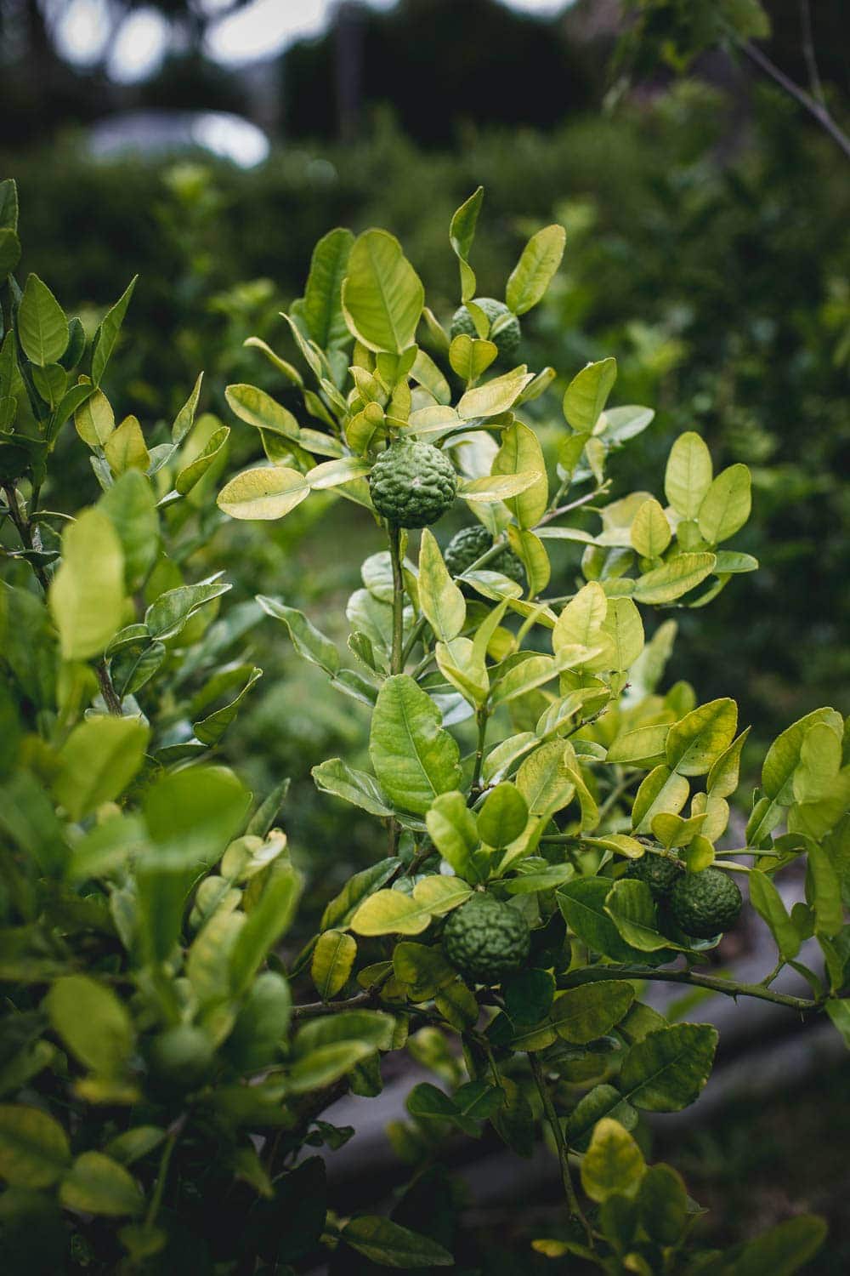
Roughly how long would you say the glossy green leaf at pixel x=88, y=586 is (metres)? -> 0.066
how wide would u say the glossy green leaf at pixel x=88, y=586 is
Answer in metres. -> 0.031
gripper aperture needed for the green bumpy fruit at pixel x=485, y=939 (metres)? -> 0.048
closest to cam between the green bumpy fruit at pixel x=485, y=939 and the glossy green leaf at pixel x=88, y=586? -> glossy green leaf
